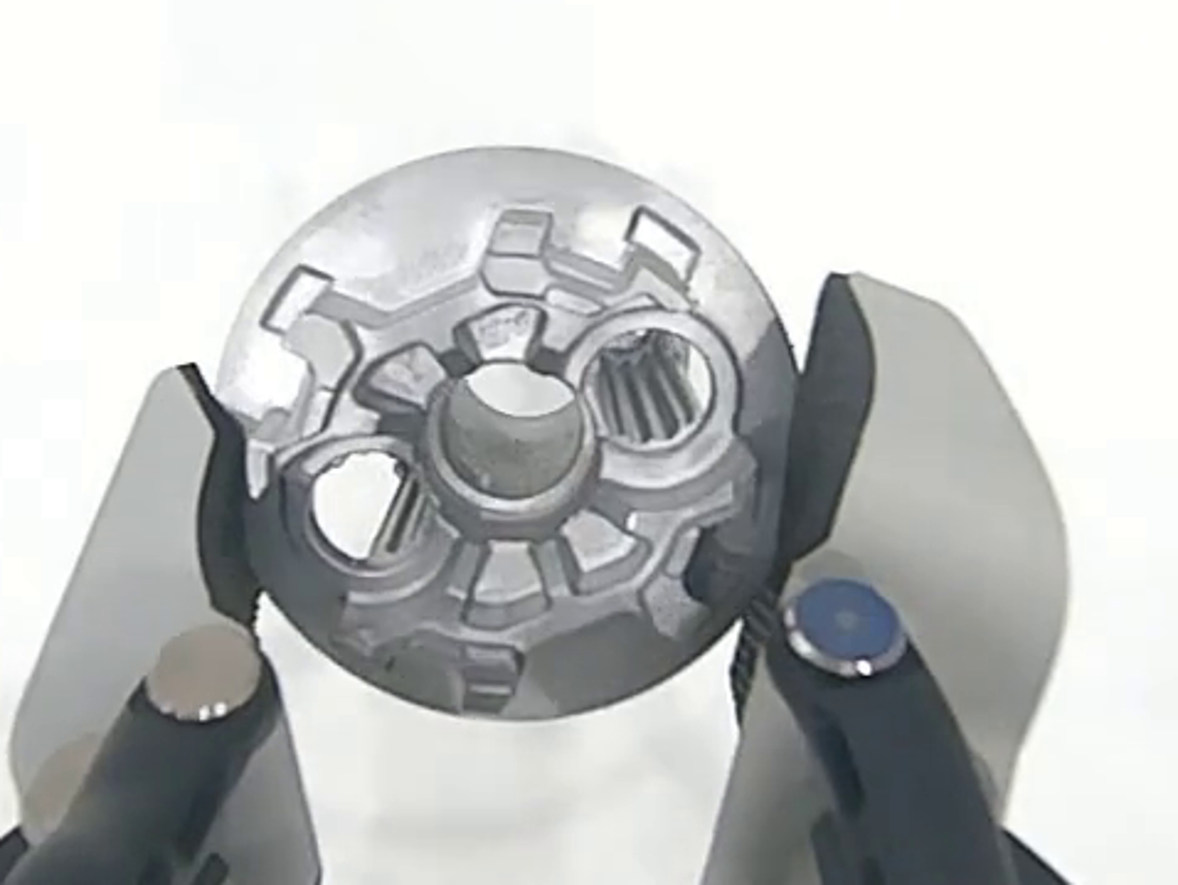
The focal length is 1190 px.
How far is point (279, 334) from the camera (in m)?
0.106
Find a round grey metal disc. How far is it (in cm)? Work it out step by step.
Pixel: (511, 388)
Opposite edges: (464, 710), (534, 152)
Apparent size = sqrt((534 - 464)**2 + (710 - 152)**2) = 562 px
True size ~ 5.1 cm
Depth = focal length * true size / apparent size = 1190 * 5.1 / 562 = 10.8 cm
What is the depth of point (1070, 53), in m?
0.185
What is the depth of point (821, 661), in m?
0.080
